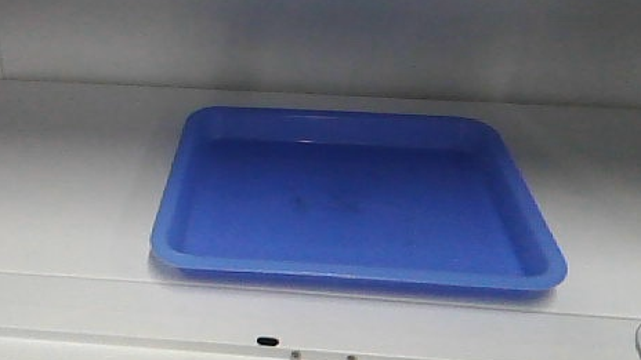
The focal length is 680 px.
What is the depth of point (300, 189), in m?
0.672
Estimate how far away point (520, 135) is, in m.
0.777
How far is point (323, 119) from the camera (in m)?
0.750
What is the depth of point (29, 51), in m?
0.898
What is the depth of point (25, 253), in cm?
59.2
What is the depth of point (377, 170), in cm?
70.1
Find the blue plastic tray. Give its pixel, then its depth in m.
(377, 196), 0.661 m
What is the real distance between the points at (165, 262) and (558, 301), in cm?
32.1
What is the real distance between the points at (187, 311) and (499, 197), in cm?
32.2
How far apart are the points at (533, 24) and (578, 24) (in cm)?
4.9
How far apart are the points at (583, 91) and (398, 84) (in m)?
0.227
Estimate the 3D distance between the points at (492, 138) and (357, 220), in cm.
19.3
